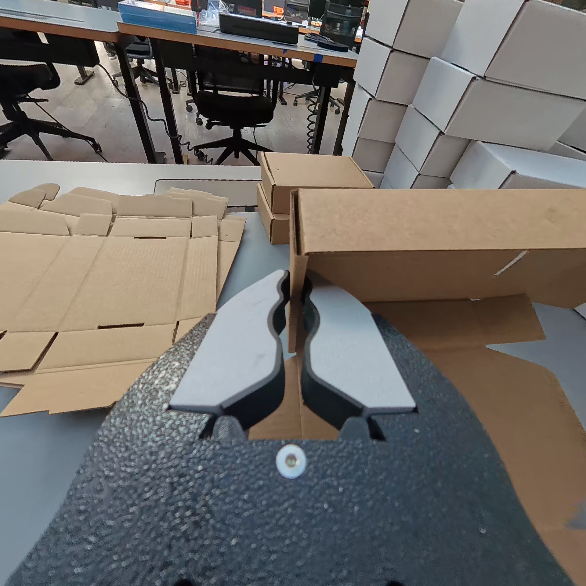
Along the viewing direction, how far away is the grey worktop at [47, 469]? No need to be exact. 18 centimetres
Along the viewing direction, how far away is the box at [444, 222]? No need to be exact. 10 centimetres
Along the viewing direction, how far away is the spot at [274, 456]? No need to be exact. 5 centimetres
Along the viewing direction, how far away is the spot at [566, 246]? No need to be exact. 10 centimetres
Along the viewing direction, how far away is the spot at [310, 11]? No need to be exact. 309 centimetres
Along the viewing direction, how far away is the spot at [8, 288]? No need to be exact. 25 centimetres
